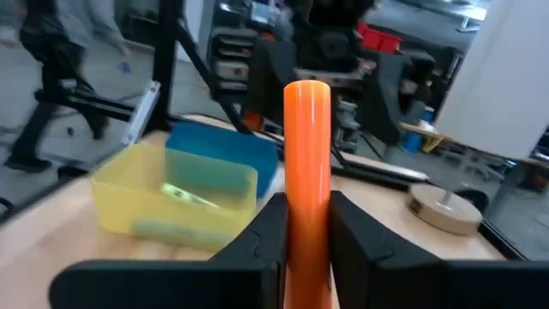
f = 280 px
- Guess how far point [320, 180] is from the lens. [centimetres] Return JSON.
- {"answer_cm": 9.7}
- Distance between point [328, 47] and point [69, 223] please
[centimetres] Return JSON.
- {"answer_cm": 34.0}
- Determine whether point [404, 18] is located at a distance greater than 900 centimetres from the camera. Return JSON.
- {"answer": false}
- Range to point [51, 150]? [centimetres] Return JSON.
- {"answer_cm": 191.9}
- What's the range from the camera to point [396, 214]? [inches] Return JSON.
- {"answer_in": 21.5}
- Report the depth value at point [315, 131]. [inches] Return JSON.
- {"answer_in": 3.8}
